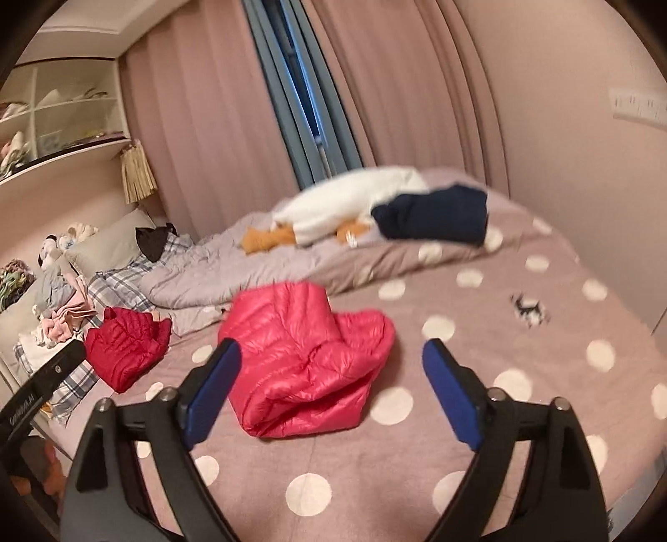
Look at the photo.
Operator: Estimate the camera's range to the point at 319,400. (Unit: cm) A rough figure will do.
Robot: 33 cm.
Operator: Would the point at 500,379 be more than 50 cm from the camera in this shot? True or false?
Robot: False.
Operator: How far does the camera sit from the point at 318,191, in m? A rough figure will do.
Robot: 0.87 m.
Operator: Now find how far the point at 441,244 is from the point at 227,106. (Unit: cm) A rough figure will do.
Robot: 143 cm.
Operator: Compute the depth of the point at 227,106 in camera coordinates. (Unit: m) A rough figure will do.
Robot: 1.21 m.
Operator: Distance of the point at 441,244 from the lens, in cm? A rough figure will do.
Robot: 64 cm.
